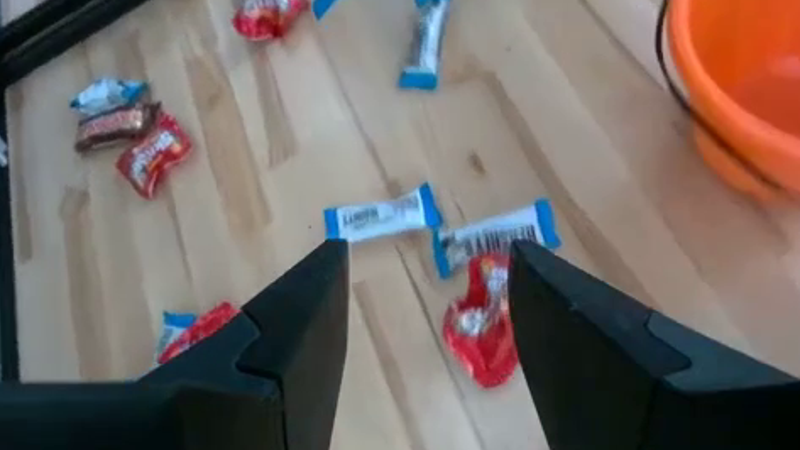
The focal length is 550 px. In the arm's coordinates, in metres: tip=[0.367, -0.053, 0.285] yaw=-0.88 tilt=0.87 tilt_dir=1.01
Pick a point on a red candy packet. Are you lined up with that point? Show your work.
Red candy packet: pixel (477, 330)
Spot straight below the gripper: (562, 390)
Offset right in the picture ~ -0.049 m
Offset up in the picture ~ 0.038 m
Picture right, in the arm's axes = (cos(yaw), sin(yaw)) = (cos(-0.88), sin(-0.88)) = (0.637, -0.771)
Picture up, in the arm's axes = (-sin(yaw), cos(yaw)) = (0.771, 0.637)
Move = offset right * picture right + offset up * picture up = -0.049 * (0.637, -0.771) + 0.038 * (0.771, 0.637) = (-0.002, 0.062) m
New position = tip + move = (0.367, -0.053) + (-0.002, 0.062) = (0.365, 0.009) m
Distance to move = sqrt((-0.002)**2 + 0.062**2) = 0.062 m
Lined up (within 0.02 m)? 0.062 >= 0.02, so no
